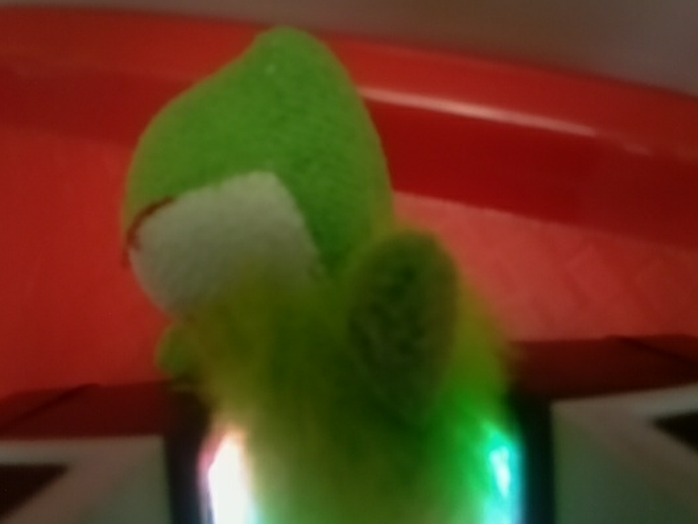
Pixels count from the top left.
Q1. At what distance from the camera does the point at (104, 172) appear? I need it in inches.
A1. Its depth is about 3.1 in.

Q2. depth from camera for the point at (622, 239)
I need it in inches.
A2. Depth: 2.8 in.

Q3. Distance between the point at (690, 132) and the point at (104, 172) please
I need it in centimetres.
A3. roughly 10.1 cm

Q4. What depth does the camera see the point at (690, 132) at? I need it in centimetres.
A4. Close to 6.5 cm.

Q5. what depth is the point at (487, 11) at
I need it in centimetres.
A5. Maybe 8.0 cm.

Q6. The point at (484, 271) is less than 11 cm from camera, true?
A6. yep

